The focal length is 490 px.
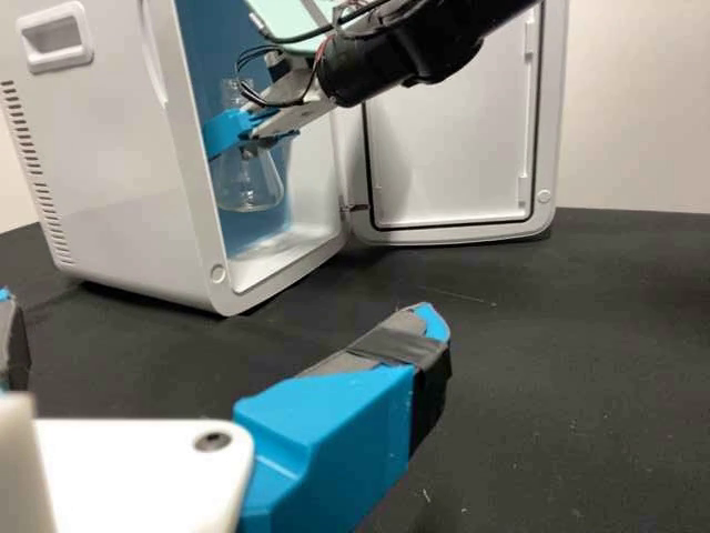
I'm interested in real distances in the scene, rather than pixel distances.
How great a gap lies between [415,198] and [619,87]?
0.320 metres

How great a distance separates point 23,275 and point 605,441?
730 mm

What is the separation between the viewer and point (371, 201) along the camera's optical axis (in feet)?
2.134

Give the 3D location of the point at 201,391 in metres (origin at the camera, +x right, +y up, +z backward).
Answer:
(-0.119, -0.097, -0.394)

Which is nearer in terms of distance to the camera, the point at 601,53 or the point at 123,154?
the point at 123,154

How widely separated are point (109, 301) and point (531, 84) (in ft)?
1.812

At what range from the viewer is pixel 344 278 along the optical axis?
23.13 inches

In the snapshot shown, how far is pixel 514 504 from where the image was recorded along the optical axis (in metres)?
0.273

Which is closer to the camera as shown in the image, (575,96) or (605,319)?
(605,319)

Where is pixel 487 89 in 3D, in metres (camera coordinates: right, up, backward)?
(0.160, 0.212, -0.592)

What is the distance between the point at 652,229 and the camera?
0.649 m

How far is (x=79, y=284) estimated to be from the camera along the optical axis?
64.4 centimetres

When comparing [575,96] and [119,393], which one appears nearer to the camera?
[119,393]

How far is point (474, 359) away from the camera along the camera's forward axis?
404mm

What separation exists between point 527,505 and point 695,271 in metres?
0.386

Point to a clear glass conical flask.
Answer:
[246,179]

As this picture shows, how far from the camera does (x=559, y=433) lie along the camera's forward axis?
0.319 metres

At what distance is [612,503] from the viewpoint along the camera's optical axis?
0.268 metres
